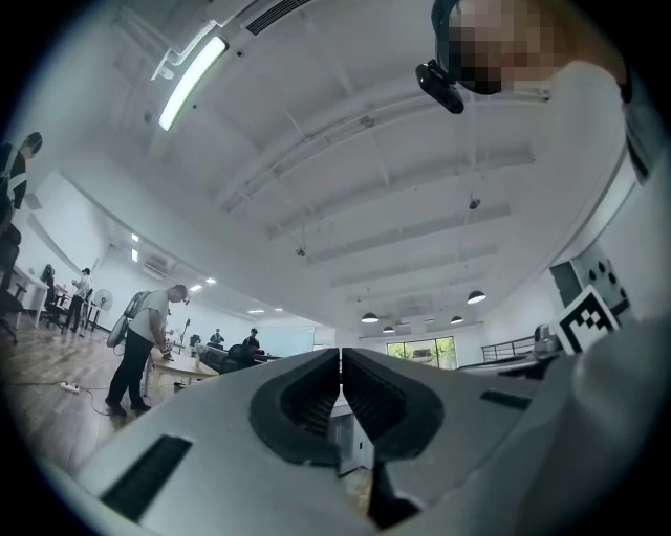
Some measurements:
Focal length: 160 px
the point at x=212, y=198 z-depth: 2.43 m
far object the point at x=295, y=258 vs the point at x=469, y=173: the point at x=295, y=258
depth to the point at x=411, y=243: 3.77 m
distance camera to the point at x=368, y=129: 1.56 m
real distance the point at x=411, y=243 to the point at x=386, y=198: 1.62 m
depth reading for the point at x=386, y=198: 2.66 m
